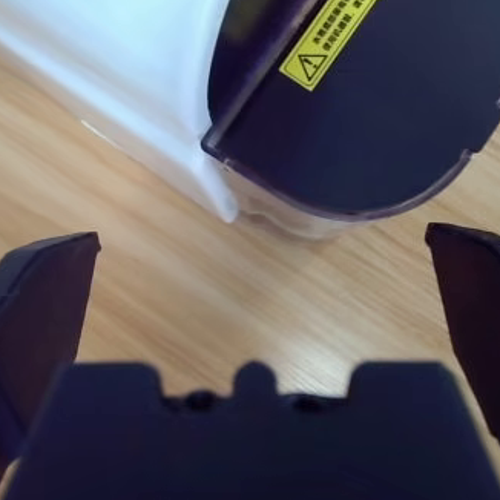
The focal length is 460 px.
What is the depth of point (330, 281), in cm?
30.3
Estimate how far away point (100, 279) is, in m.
0.307
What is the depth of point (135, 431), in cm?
5.2
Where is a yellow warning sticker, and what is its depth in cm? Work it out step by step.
Location: (338, 20)
Edge pixels: (320, 10), (353, 33)
Apparent size = sqrt((353 - 320)**2 + (33 - 10)**2) = 40 px
True size ~ 1.2 cm
Depth = focal length * true size / apparent size = 460 * 1.2 / 40 = 13.8 cm
